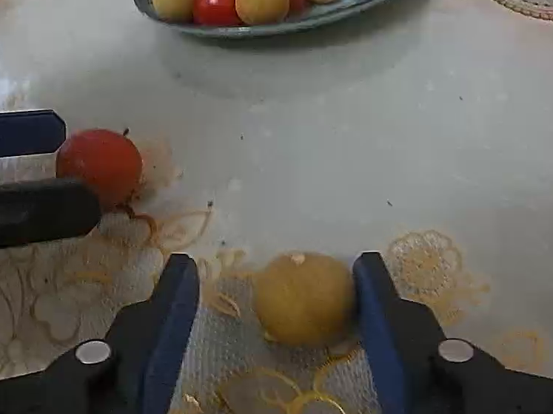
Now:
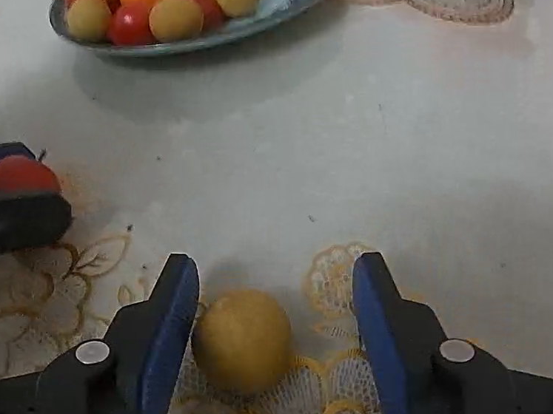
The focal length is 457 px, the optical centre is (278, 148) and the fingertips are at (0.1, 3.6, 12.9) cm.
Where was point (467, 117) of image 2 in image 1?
[542, 113]
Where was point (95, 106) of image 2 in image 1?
[178, 84]
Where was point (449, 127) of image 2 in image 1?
[525, 121]
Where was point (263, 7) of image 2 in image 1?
out of view
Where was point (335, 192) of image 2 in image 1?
[411, 179]
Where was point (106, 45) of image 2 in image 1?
[191, 25]
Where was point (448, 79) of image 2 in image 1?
[526, 74]
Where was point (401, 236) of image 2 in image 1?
[472, 225]
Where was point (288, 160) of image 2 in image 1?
[368, 145]
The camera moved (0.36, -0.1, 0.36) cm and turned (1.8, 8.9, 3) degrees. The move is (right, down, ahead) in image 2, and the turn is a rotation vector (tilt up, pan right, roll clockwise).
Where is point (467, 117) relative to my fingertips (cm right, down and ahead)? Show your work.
In image 1: (542, 113)
Lens distortion: too large to triangulate
Estimated depth: about 17.2 cm
Right of the camera: about 7.6 cm
Down from the camera: about -1.2 cm
From the fingertips = (right, down, depth) - fingertips = (7.6, -1.2, 17.2) - (0.1, 3.6, 12.9) = (7.5, -4.8, 4.3) cm
Between the fingers? no
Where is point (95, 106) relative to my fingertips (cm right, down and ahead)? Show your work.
In image 1: (178, 84)
Lens distortion: too large to triangulate
Estimated depth: about 19.8 cm
Right of the camera: about -8.4 cm
Down from the camera: about -1.9 cm
From the fingertips = (right, down, depth) - fingertips = (-8.4, -1.9, 19.8) - (0.1, 3.6, 12.9) = (-8.5, -5.5, 6.9) cm
Between the fingers? no
